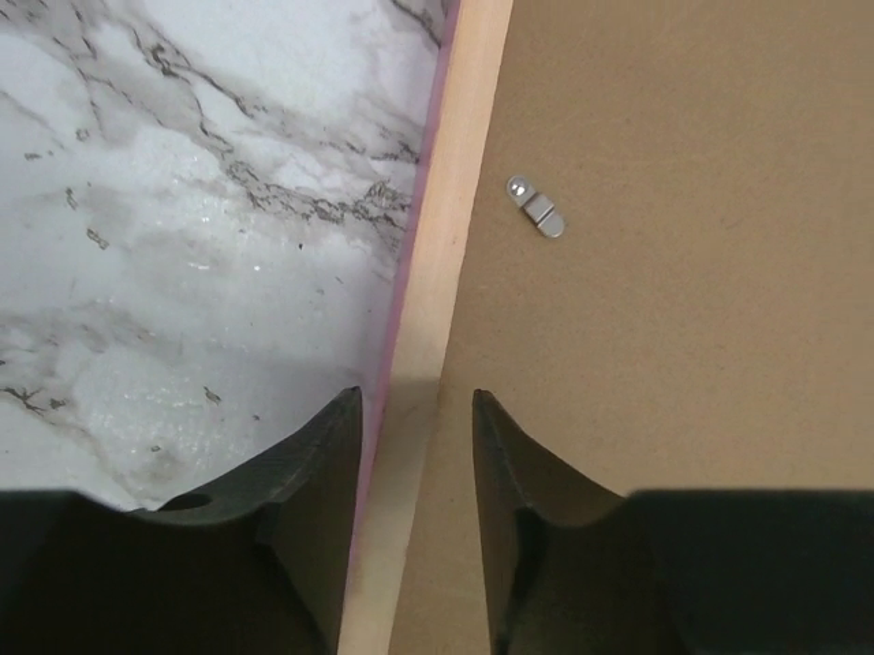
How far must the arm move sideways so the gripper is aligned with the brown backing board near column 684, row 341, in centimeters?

Best guess: 9.3 centimeters right.

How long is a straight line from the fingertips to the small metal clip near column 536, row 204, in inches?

Something like 2.8 inches.

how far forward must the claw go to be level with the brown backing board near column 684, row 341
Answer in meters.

About 0.037 meters along the axis.

